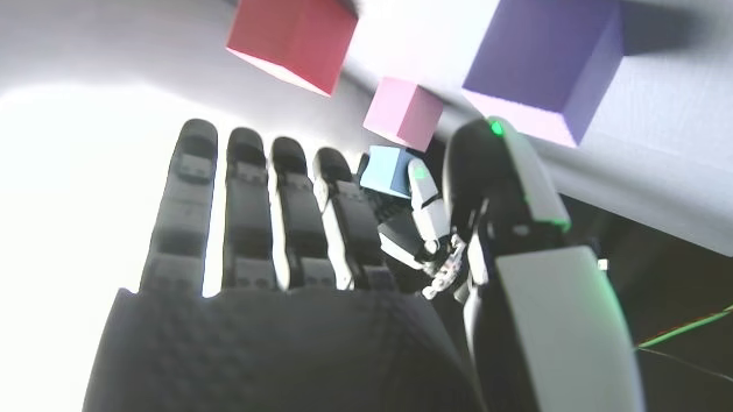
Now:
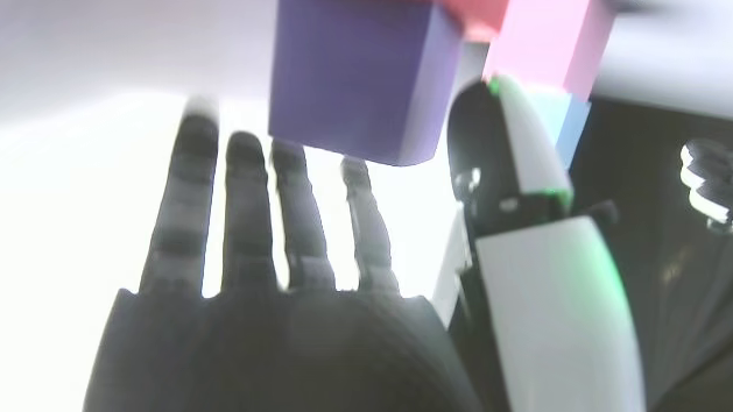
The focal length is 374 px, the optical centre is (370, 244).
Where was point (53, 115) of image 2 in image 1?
[92, 81]
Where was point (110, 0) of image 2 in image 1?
[140, 29]
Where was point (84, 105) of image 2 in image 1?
[110, 80]
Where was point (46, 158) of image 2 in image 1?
[80, 103]
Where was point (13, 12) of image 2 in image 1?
[89, 24]
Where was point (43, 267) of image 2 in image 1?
[57, 166]
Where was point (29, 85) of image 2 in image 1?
[85, 62]
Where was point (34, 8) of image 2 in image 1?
[100, 24]
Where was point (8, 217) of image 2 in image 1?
[48, 130]
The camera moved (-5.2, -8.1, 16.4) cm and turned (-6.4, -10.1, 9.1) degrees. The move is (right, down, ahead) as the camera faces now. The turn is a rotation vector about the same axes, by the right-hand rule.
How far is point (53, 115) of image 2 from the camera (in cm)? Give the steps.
Match in image 1: (92, 81)
Lens distortion: too large to triangulate
Depth ≈ 18.0 cm
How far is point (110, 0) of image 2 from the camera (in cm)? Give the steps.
Match in image 1: (140, 29)
Lens distortion: too large to triangulate
Depth ≈ 18.0 cm
